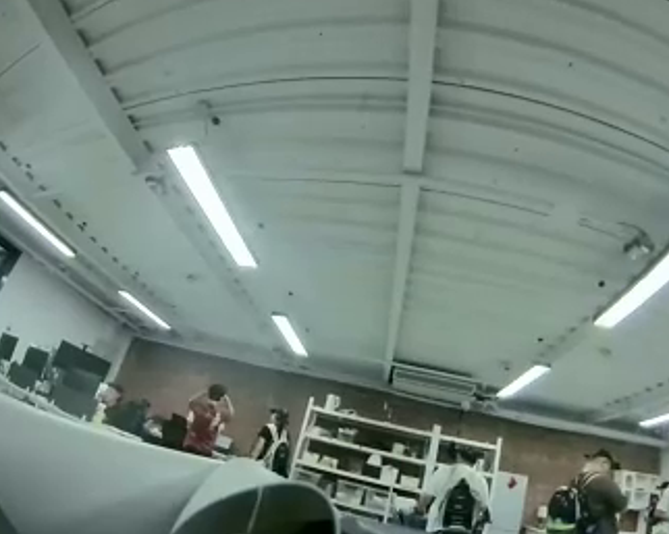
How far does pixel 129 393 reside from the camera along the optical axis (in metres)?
5.060

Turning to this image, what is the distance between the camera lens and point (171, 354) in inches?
218.24

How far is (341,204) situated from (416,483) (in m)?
3.754

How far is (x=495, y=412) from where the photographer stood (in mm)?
4343

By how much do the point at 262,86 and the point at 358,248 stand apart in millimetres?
1472

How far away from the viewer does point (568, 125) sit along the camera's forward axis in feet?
4.722

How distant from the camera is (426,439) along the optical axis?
4035 millimetres

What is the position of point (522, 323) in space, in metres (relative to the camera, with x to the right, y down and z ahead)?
(1.935, 0.484, 2.916)

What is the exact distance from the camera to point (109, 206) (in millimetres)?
3094

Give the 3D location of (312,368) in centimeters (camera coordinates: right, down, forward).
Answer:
(-37.7, 171.0, 510.6)

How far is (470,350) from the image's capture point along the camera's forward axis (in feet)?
12.132

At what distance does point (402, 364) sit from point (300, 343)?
1.481 meters

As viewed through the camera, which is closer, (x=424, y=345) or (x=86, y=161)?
(x=86, y=161)

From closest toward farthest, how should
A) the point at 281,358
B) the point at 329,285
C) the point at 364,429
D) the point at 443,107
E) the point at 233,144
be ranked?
the point at 443,107, the point at 233,144, the point at 329,285, the point at 364,429, the point at 281,358

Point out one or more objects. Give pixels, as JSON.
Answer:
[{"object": "cloth", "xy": [52, 458]}]

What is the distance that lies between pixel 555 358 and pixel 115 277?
233.27 inches

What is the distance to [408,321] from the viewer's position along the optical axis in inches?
140.10

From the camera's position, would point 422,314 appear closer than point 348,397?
Yes
